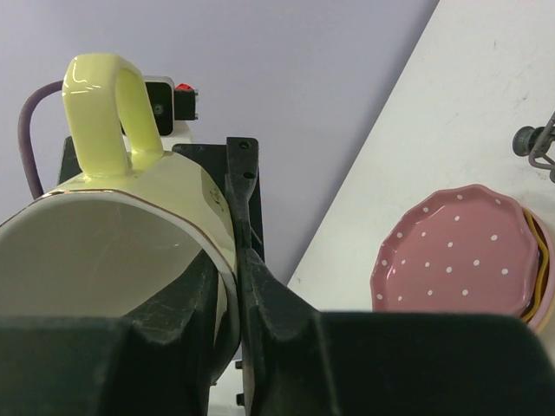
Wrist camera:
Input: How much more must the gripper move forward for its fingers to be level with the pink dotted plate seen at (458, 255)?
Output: 5.5 inches
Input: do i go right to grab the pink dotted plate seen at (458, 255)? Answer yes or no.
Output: Yes
